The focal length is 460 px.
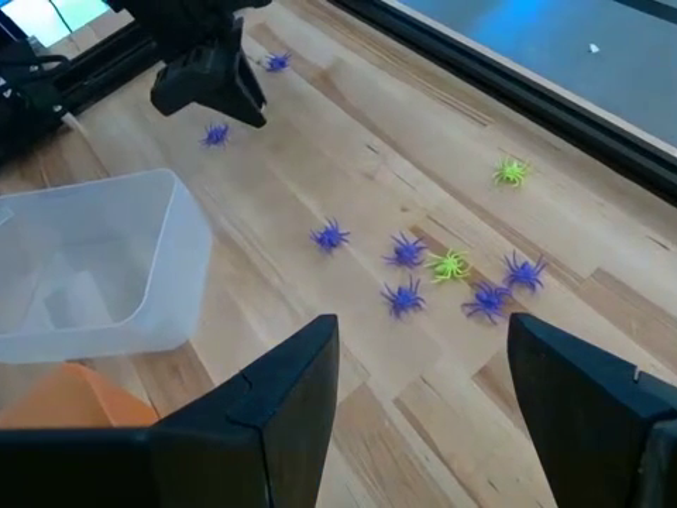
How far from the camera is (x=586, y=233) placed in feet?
0.983

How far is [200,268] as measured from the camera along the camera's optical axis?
0.375 metres

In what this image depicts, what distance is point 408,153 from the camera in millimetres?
382

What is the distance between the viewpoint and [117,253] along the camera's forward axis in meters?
0.419

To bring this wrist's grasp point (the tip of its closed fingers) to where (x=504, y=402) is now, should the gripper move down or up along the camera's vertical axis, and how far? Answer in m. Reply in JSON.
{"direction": "down", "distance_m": 0.071}

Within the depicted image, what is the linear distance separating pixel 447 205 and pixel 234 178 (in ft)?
0.650

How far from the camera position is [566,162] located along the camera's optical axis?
1.087ft

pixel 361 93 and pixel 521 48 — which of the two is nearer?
pixel 361 93

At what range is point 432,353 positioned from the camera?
292mm

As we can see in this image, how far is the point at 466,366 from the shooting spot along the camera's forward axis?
281 mm

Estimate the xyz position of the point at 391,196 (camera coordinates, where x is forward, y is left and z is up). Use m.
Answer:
(0.365, -0.043, 0.046)

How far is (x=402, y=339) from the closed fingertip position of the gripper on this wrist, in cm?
20.1

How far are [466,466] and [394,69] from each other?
353 mm

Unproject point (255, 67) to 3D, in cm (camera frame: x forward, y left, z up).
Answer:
(50.6, 8.8, 20.3)

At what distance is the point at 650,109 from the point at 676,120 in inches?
3.25

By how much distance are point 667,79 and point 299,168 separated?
1.524m

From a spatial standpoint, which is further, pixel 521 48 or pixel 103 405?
pixel 521 48

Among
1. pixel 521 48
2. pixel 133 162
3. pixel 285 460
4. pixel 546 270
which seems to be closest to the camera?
pixel 285 460

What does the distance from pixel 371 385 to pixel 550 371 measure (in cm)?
22.5

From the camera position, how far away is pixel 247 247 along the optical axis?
15.05 inches

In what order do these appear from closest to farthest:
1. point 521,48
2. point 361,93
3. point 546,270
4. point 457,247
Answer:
point 546,270 → point 457,247 → point 361,93 → point 521,48

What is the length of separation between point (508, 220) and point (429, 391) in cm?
13.6

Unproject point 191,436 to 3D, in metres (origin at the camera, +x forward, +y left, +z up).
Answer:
(0.043, 0.013, -0.017)

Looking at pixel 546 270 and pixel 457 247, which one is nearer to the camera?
pixel 546 270

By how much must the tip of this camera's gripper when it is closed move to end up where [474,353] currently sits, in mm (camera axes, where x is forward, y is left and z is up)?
(176, -65, -45)

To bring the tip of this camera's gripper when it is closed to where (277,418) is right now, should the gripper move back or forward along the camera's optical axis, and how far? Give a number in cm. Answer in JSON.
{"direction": "back", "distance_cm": 4.4}

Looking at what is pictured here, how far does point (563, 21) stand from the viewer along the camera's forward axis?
1.619 m
